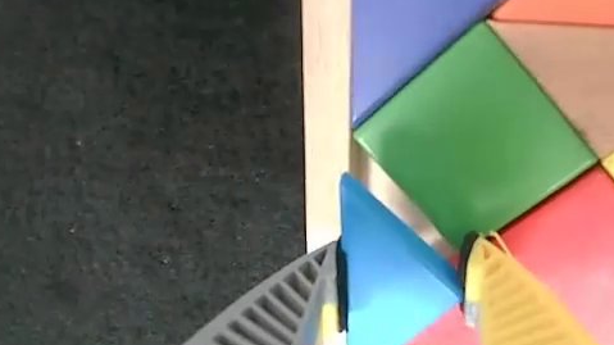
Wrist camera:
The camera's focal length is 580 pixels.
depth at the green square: 118 millimeters
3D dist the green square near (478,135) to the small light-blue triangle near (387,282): 35 millimeters
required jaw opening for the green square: 35 millimeters
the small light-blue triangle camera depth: 115 millimeters
